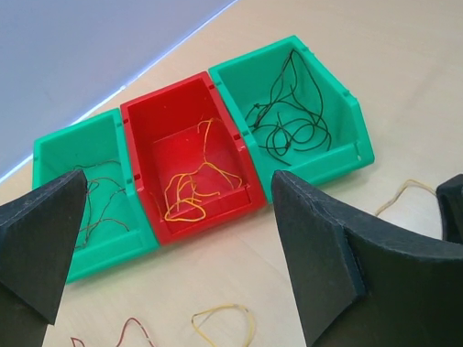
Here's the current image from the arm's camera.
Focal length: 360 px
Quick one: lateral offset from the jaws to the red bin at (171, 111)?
left 0.020 metres

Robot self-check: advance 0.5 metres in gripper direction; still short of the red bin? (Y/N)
N

